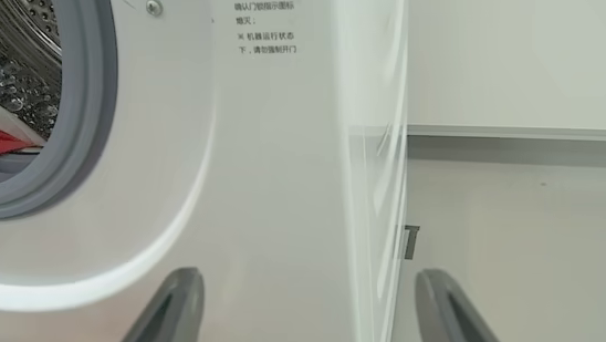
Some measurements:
**Could you check which is nearer to the camera, pixel (585, 213) or pixel (204, 179)?**
Pixel (204, 179)

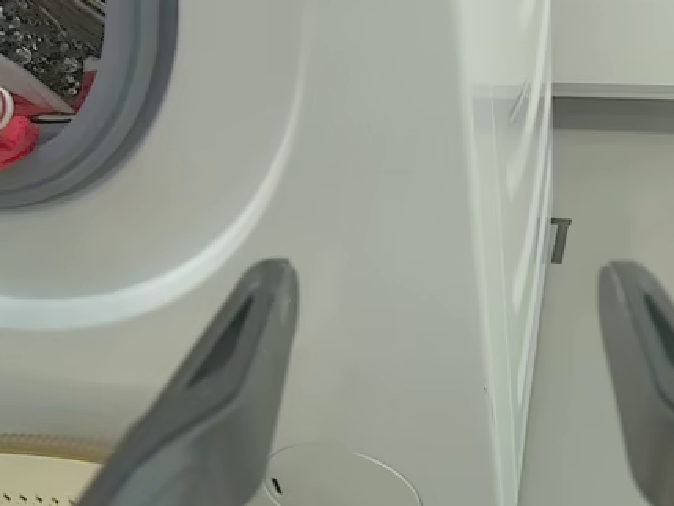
**Could you check which is nearer to the camera, pixel (391, 165) or pixel (487, 494)?**
Pixel (391, 165)

